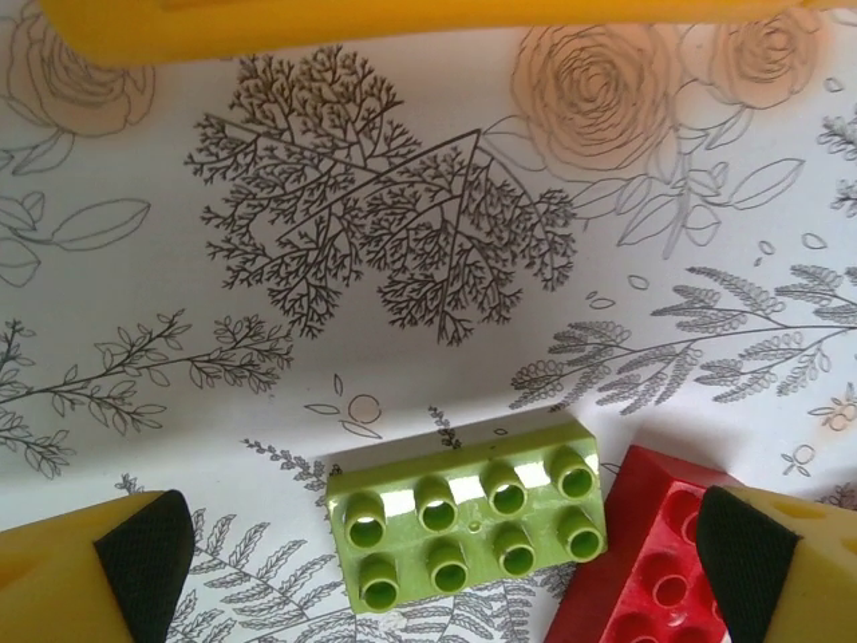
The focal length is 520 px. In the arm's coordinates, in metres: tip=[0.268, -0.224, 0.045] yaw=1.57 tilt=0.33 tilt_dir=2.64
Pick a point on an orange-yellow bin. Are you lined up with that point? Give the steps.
Orange-yellow bin: at (403, 20)
Where the gripper would land: (421, 450)
Error right in the picture ≈ -0.002 m
Error up in the picture ≈ 0.092 m
Picture right, in the arm's axes = (cos(yaw), sin(yaw)) = (cos(1.57), sin(1.57)) = (0.001, 1.000)
Picture up, in the arm's axes = (-sin(yaw), cos(yaw)) = (-1.000, 0.001)
Move = error right · picture right + error up · picture up = -0.002 · (0.001, 1.000) + 0.092 · (-1.000, 0.001) = (-0.092, -0.002) m
Target = tip + move = (0.268, -0.224) + (-0.092, -0.002) = (0.176, -0.226) m
Distance to move = √((-0.092)² + (-0.002)²) = 0.092 m
Lined up (within 0.02 m)? 0.092 ≥ 0.02, so no
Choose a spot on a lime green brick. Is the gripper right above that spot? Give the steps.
Lime green brick: at (462, 515)
Where the gripper would land: (421, 450)
Error right in the picture ≈ 0.009 m
Error up in the picture ≈ -0.014 m
Picture right, in the arm's axes = (cos(yaw), sin(yaw)) = (cos(1.57), sin(1.57)) = (0.001, 1.000)
Picture up, in the arm's axes = (-sin(yaw), cos(yaw)) = (-1.000, 0.001)
Move = error right · picture right + error up · picture up = 0.009 · (0.001, 1.000) + (-0.014) · (-1.000, 0.001) = (0.014, 0.009) m
Target = tip + move = (0.268, -0.224) + (0.014, 0.009) = (0.282, -0.215) m
Distance to move = √(0.014² + 0.009²) = 0.017 m
Lined up (within 0.02 m)? 0.017 < 0.02, so yes
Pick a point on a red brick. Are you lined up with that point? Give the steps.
Red brick: at (642, 569)
Where the gripper would land: (421, 450)
Error right in the picture ≈ 0.049 m
Error up in the picture ≈ -0.028 m
Picture right, in the arm's axes = (cos(yaw), sin(yaw)) = (cos(1.57), sin(1.57)) = (0.001, 1.000)
Picture up, in the arm's axes = (-sin(yaw), cos(yaw)) = (-1.000, 0.001)
Move = error right · picture right + error up · picture up = 0.049 · (0.001, 1.000) + (-0.028) · (-1.000, 0.001) = (0.028, 0.049) m
Target = tip + move = (0.268, -0.224) + (0.028, 0.049) = (0.296, -0.175) m
Distance to move = √(0.028² + 0.049²) = 0.056 m
Lined up (within 0.02 m)? 0.056 ≥ 0.02, so no
